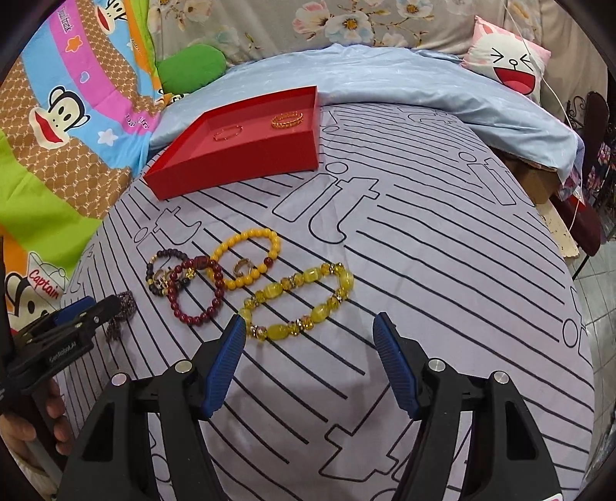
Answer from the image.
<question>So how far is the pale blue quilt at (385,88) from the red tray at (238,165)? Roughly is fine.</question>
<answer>About 33 centimeters.</answer>
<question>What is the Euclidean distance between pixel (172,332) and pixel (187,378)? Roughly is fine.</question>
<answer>About 13 centimeters.</answer>
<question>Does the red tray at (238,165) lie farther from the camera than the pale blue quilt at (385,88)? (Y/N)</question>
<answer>N.</answer>
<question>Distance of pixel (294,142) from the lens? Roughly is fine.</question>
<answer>About 23 centimeters.</answer>
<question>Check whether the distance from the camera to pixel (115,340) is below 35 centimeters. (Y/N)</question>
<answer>Y.</answer>
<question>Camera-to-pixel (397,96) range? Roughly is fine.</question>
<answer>About 35 centimeters.</answer>
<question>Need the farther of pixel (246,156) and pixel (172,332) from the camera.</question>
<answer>Pixel (246,156).</answer>
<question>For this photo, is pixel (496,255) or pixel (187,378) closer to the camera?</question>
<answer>Pixel (187,378).</answer>
